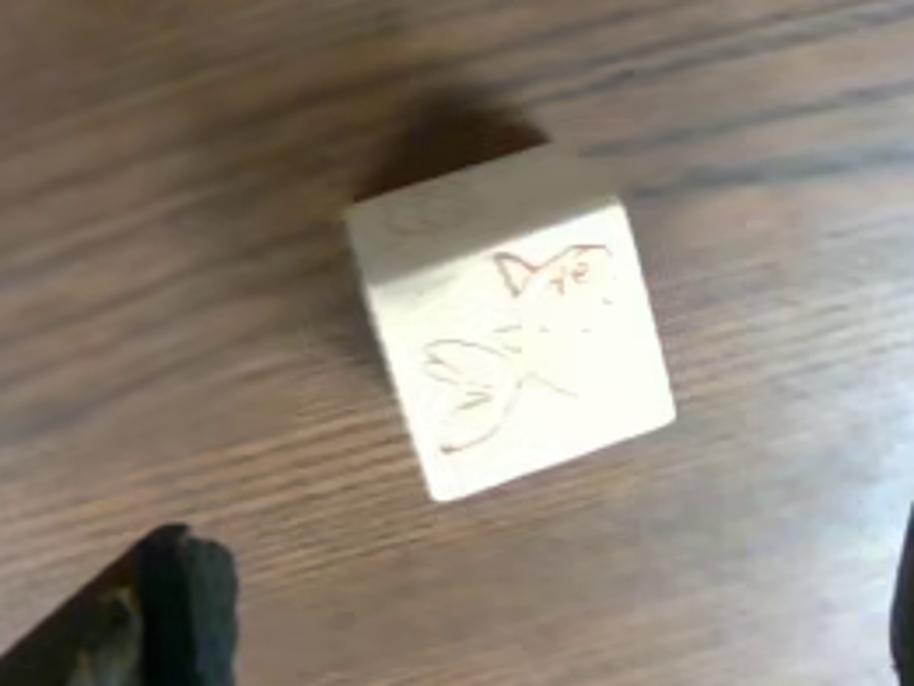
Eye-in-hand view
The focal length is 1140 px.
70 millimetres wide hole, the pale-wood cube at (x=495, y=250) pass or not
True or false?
true
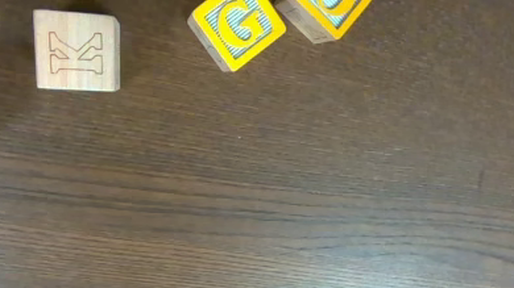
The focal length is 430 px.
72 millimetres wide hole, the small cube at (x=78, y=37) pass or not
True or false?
true
